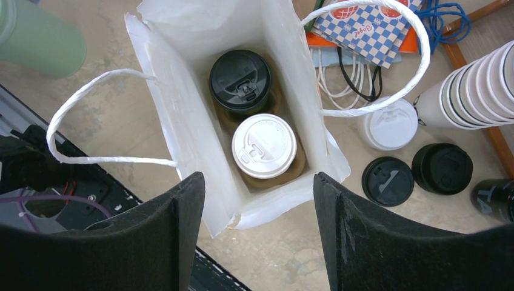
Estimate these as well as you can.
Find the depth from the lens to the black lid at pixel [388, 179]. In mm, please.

459 mm.

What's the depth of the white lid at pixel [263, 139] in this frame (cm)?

36.0 cm.

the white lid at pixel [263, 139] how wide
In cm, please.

8.6 cm.

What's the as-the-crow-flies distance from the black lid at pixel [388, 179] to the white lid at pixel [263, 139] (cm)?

24.9 cm.

